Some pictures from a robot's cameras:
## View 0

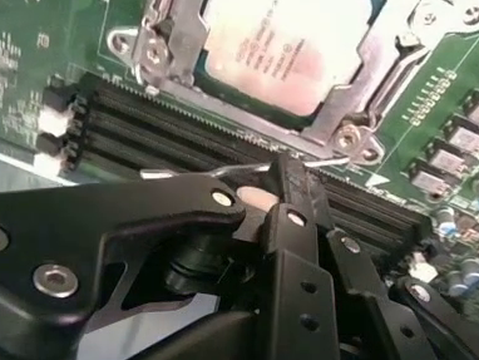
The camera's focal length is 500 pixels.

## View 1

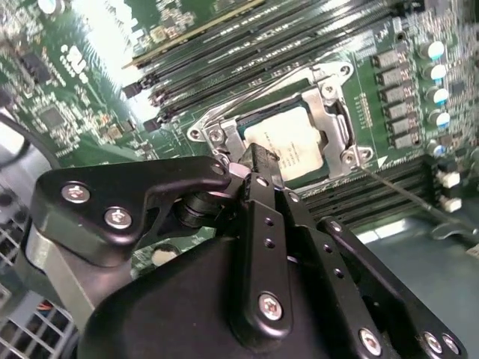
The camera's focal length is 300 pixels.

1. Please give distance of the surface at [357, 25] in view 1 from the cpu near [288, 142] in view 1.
3 inches.
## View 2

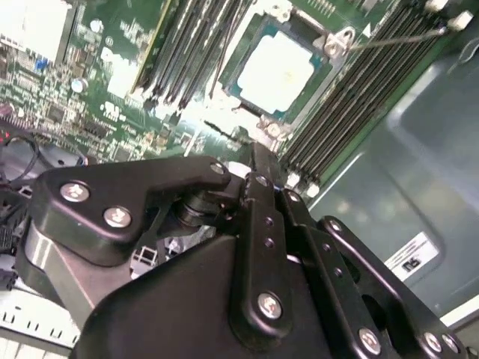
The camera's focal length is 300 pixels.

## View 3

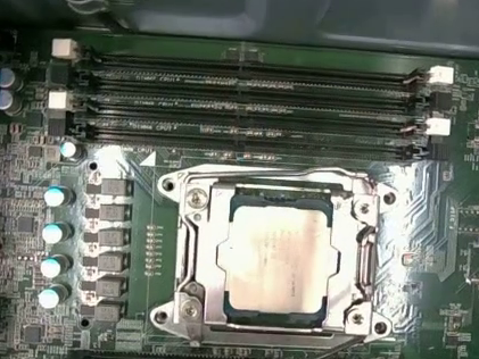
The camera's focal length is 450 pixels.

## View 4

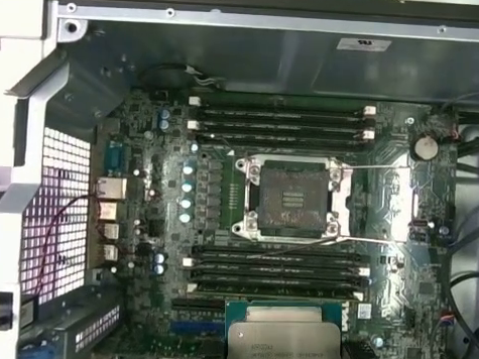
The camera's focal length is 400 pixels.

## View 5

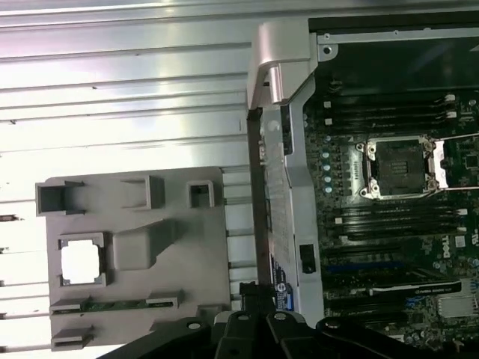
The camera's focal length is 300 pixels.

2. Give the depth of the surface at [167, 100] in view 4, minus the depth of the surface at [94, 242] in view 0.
11 inches.
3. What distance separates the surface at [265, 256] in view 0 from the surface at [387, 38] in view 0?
3 inches.
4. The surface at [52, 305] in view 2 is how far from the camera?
9 inches.
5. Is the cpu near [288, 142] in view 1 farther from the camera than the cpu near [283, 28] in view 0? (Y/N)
Y.
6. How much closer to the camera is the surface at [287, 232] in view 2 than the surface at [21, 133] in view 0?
4 inches.
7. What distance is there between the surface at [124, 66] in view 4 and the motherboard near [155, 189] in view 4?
4 inches.
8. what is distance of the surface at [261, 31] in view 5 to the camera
8 inches.
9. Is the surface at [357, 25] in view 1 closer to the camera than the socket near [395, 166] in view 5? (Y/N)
Y.
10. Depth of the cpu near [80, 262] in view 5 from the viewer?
13 inches.
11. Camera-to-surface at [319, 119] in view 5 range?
14 inches.
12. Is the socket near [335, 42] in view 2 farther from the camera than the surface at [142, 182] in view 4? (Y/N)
N.
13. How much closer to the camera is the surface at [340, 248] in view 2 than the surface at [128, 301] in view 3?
3 inches.
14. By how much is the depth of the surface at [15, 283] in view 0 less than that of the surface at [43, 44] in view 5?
12 inches.
